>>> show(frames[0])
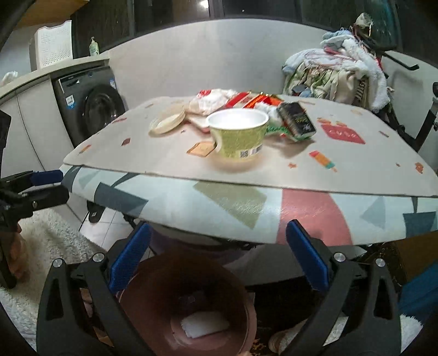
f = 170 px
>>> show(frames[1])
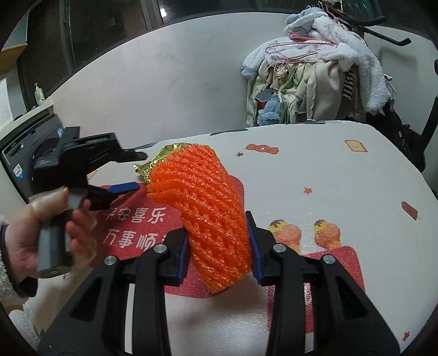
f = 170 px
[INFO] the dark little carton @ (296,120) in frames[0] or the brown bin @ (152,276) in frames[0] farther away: the brown bin
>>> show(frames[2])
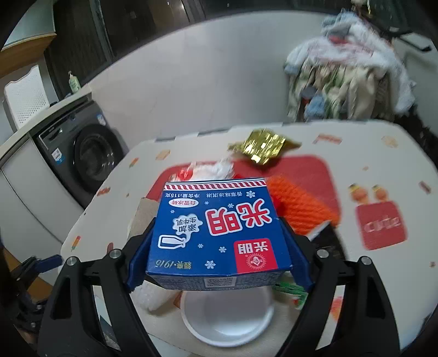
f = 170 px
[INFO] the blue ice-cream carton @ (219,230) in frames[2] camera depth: 97 mm
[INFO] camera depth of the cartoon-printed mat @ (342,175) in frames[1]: 197 mm
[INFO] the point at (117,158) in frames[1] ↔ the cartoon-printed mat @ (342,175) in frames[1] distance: 325 mm
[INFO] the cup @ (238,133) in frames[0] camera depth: 195 mm
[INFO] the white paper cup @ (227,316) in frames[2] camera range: 119 mm
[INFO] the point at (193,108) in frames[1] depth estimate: 1006 mm
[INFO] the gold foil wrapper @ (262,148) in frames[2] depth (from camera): 336 mm
